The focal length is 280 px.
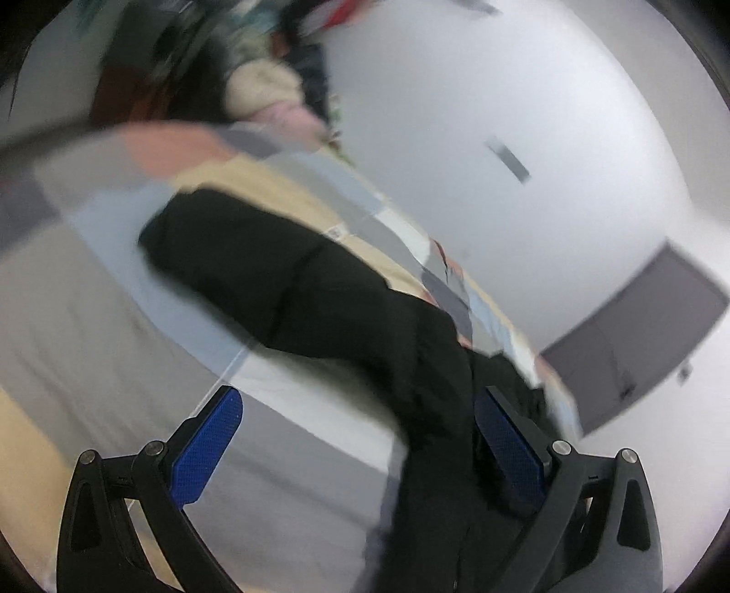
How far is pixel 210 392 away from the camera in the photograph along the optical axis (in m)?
0.195

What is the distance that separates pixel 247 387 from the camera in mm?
221

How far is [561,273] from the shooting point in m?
1.678

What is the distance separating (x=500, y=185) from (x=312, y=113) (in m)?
1.226

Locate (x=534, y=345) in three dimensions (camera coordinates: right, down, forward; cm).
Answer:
(149.8, 33.6, 204.8)

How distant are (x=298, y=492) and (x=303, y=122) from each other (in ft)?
4.995

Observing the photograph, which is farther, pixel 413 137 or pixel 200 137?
pixel 413 137

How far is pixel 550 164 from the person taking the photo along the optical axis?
1.330 m

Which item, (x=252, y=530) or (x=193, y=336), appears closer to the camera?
(x=252, y=530)

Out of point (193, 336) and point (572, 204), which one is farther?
point (572, 204)

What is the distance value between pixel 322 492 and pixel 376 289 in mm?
204

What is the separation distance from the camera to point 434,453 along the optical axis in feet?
0.956

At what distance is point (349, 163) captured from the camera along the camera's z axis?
5.380 ft

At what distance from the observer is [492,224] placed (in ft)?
5.451

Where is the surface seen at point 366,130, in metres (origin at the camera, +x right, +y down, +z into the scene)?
(0.048, -1.102, 1.515)

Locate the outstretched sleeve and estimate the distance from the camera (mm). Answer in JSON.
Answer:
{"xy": [283, 278], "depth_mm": 250}

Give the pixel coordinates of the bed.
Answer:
[91,297]

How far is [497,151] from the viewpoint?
4.581 ft

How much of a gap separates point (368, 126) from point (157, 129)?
1491mm
